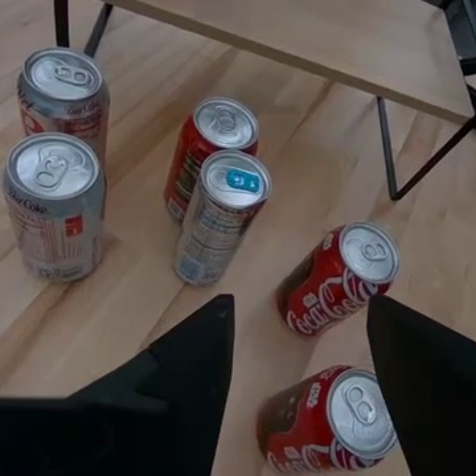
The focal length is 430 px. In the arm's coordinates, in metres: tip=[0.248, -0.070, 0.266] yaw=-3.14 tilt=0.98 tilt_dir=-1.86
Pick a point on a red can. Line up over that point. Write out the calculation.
Red can: pixel (222, 124)
Going straight down, the gripper lands at: (138, 448)
Error right in the picture ≈ 0.011 m
Error up in the picture ≈ 0.221 m
Picture right, in the arm's axes = (cos(yaw), sin(yaw)) = (cos(-3.14), sin(-3.14)) = (-1.000, -0.002)
Picture up, in the arm's axes = (-sin(yaw), cos(yaw)) = (0.002, -1.000)
Move = error right × picture right + error up × picture up = 0.011 × (-1.000, -0.002) + 0.221 × (0.002, -1.000) = (-0.011, -0.221) m
Target = tip + move = (0.248, -0.070) + (-0.011, -0.221) = (0.237, -0.291) m
Distance to move = √((-0.011)² + (-0.221)²) = 0.221 m
Lined up already (within 0.02 m)? 0.221 ≥ 0.02, so no
